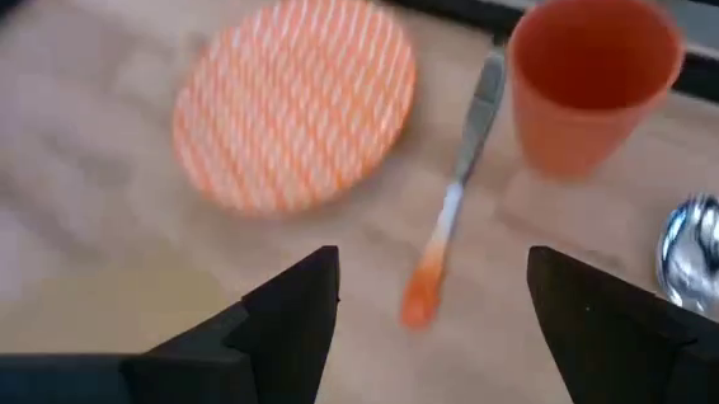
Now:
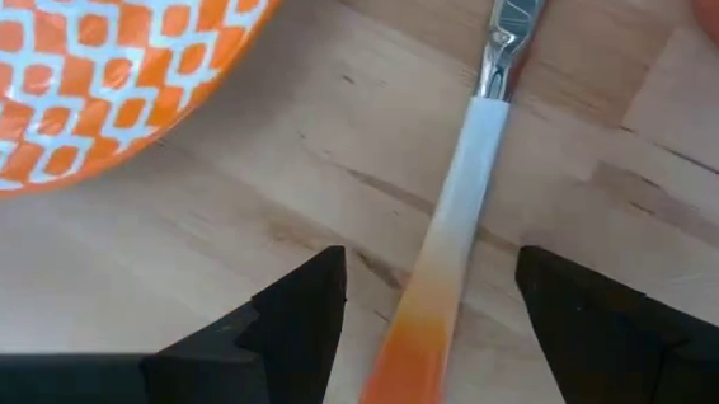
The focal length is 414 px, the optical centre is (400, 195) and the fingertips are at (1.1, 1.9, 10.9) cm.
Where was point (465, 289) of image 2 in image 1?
[446, 255]
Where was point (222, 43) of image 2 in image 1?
[364, 167]
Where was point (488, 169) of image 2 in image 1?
[456, 206]
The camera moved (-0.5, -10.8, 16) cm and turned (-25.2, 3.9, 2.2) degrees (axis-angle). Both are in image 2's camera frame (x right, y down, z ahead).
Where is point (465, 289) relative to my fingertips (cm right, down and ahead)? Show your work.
In image 1: (446, 255)
Lens distortion: small
Corrected for the turn = (446, 255) rotated by (25.2, -3.9, -2.2) degrees = (417, 68)
Shift in y = 68 - 289 = -221 px
Pixels from centre = 68 - 195 = -127 px
Depth = (focal length · move down - pixels from centre · move ahead) / shift = (414 · (-10.8) - (-127) · 16) / (-221) = (-4471.2 - (-2032)) / (-221) = -2439.2 / (-221) = 11.0 cm
Right of the camera = (x - centre x) · depth / focal length = (465 - 400) · 11.0 / 414 = 1.7 cm
Down from the camera = (y - centre y) · depth / focal length = (289 - 195) · 11.0 / 414 = 2.5 cm
From the fingertips = (right, down, depth) - fingertips = (1.7, 2.5, 11.0) - (1.1, 1.9, 10.9) = (0.6, 0.6, 0.1) cm
Would closing now pinch that exact spot? yes
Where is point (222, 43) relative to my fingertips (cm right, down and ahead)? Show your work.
In image 1: (364, 167)
Lens distortion: small
Corrected for the turn = (364, 167) rotated by (25.2, -3.9, -2.2) degrees = (323, -34)
Shift in x = 323 - 222 = 101 px
Pixels from centre = 323 - 400 = -77 px
Depth = (focal length · move right - pixels from centre · move ahead) / shift = (414 · (-0.5) - (-77) · 16) / 101 = (-207 - (-1232)) / 101 = 1025 / 101 = 10.1 cm
Right of the camera = (x - centre x) · depth / focal length = (222 - 400) · 10.1 / 414 = -4.3 cm
Down from the camera = (y - centre y) · depth / focal length = (43 - 195) · 10.1 / 414 = -3.7 cm
From the fingertips = (right, down, depth) - fingertips = (-4.3, -3.7, 10.1) - (1.1, 1.9, 10.9) = (-5.4, -5.6, -0.8) cm
Would closing now pinch that exact spot? no
